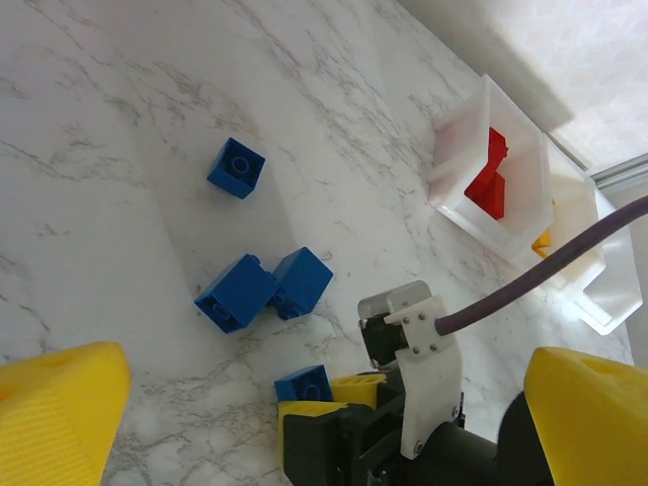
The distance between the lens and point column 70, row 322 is 21.9 cm.
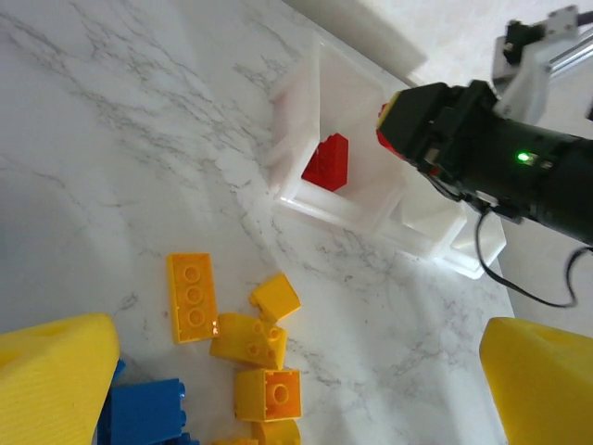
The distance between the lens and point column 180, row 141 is 31.8 cm.
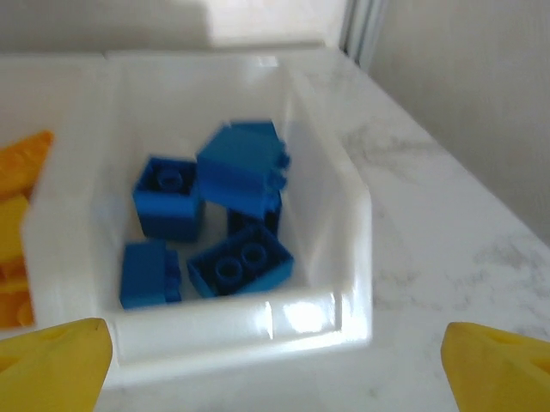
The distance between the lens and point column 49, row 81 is 20.3 cm.
